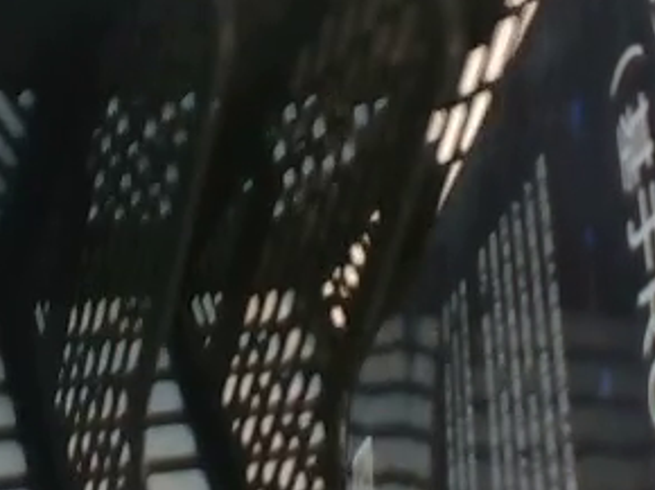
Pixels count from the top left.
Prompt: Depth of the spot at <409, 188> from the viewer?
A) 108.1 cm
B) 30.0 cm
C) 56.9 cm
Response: C

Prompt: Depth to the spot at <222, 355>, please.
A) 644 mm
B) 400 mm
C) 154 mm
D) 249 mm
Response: A

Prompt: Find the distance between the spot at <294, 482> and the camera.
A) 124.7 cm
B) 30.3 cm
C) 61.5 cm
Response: C

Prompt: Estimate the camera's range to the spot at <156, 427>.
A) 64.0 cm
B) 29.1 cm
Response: A

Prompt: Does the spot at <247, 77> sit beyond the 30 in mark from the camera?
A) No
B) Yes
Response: A

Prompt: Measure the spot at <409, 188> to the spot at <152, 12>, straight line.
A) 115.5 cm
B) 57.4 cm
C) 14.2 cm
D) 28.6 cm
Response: C

